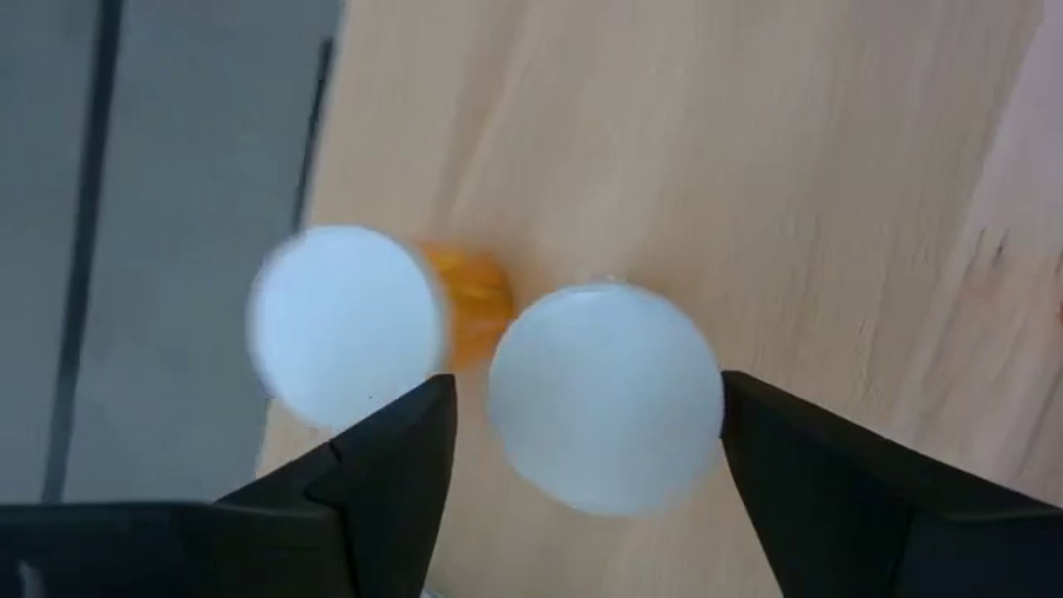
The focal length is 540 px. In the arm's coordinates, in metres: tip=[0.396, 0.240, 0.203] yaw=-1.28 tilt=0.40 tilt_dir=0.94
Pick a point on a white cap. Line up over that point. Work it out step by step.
White cap: pixel (603, 384)
Where the gripper would land: (586, 399)
Gap right in the image: about 0.006 m
Gap up in the image: about 0.007 m
Image right, in the arm's axes = (cos(yaw), sin(yaw)) = (cos(-1.28), sin(-1.28)) = (0.287, -0.958)
Image up, in the arm's axes = (-sin(yaw), cos(yaw)) = (0.958, 0.287)
Move = gap right * image right + gap up * image up = 0.006 * (0.287, -0.958) + 0.007 * (0.958, 0.287) = (0.008, -0.004) m
Goal = tip + move = (0.396, 0.240) + (0.008, -0.004) = (0.404, 0.236) m
Length of the move = sqrt(0.008^2 + (-0.004)^2) = 0.009 m
Lined up already (within 0.02 m)? 0.009 < 0.02, so yes
